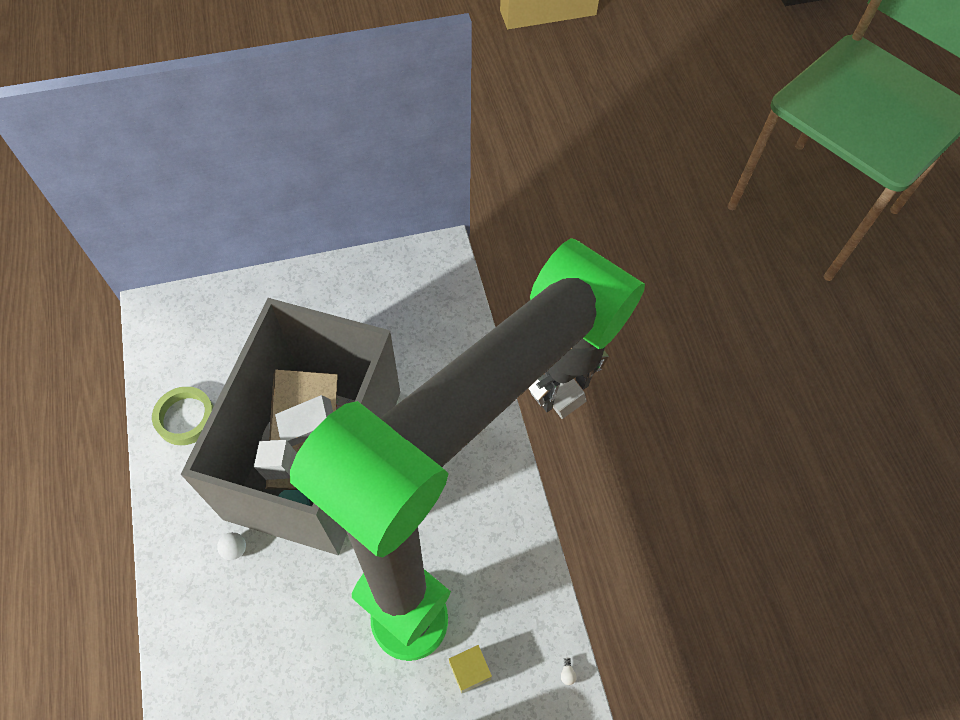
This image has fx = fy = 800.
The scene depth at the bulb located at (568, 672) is 1183mm.
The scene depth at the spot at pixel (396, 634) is 1025mm.
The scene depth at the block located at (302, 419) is 1178mm.
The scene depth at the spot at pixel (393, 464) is 629mm.
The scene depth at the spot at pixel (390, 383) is 1317mm.
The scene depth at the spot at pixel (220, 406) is 1156mm.
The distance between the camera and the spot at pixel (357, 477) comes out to 625mm.
